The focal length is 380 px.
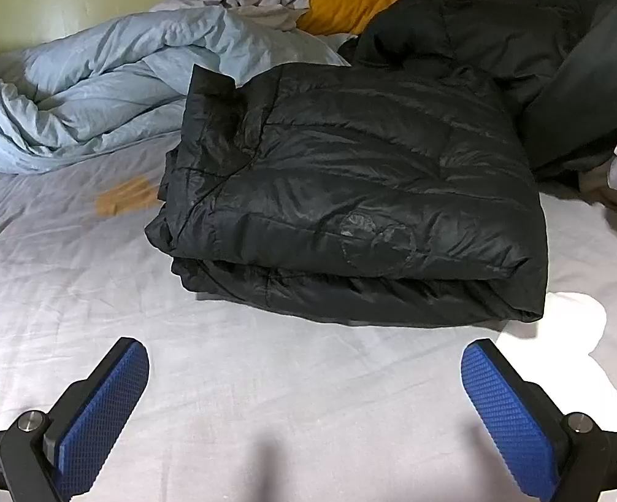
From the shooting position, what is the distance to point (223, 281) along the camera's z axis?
27.9cm

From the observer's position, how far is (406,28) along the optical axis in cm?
35.7

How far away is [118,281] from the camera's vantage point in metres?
0.325

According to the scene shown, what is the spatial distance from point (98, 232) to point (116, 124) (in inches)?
14.05

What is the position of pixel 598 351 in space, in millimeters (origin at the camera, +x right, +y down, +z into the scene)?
(207, 74, 205)

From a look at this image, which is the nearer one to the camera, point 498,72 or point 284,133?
point 284,133

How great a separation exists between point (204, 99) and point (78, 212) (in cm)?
30.4

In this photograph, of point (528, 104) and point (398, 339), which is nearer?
point (398, 339)

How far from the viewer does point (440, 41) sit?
1.098 feet

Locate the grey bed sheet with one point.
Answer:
[245, 401]

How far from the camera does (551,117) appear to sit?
31.6 centimetres

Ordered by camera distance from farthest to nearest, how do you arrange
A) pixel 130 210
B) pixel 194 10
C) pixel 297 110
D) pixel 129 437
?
1. pixel 194 10
2. pixel 130 210
3. pixel 297 110
4. pixel 129 437

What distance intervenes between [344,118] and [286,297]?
0.137 metres

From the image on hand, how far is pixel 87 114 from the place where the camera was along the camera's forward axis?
618 mm

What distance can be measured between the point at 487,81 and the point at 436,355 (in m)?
0.264

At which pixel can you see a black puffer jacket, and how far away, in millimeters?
[362,193], 226 millimeters

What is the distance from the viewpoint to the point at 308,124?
27.0cm

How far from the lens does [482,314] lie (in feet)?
0.743

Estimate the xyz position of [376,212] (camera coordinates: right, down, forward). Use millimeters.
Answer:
(40, -22, 217)
